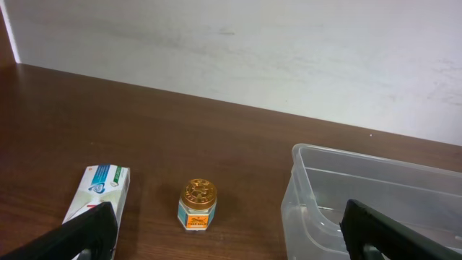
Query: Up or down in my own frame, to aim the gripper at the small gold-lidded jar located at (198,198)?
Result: down
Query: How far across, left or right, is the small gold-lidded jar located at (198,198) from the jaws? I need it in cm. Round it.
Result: 4 centimetres to the left
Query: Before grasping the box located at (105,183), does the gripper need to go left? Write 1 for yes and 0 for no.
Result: 1
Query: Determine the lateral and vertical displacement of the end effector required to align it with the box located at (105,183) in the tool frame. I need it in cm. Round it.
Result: 15 centimetres to the left / 10 centimetres down
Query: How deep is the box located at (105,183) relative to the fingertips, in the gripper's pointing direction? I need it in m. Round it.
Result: 0.15 metres
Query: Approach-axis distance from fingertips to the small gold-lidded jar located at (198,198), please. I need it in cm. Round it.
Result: 13 centimetres
